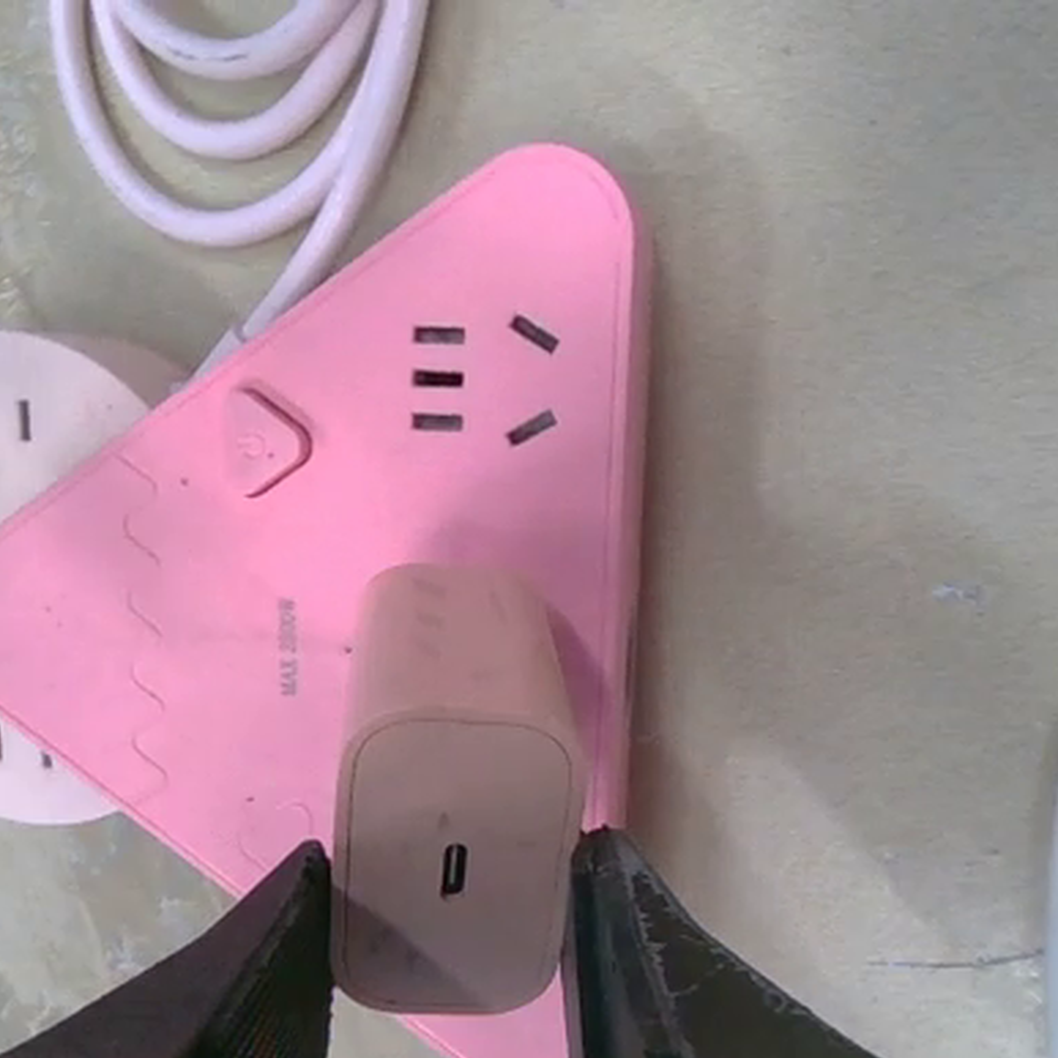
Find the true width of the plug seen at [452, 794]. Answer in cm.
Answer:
2.7 cm
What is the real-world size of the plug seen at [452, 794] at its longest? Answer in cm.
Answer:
About 5.9 cm.
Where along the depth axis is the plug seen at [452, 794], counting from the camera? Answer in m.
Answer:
0.128 m from the camera.
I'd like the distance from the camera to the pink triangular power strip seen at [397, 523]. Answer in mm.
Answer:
Maybe 175 mm.
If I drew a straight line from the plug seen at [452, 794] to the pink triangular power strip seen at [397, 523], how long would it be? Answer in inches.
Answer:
The distance is about 2.4 in.
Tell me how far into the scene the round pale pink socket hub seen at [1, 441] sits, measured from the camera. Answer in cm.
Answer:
The depth is 23.0 cm.
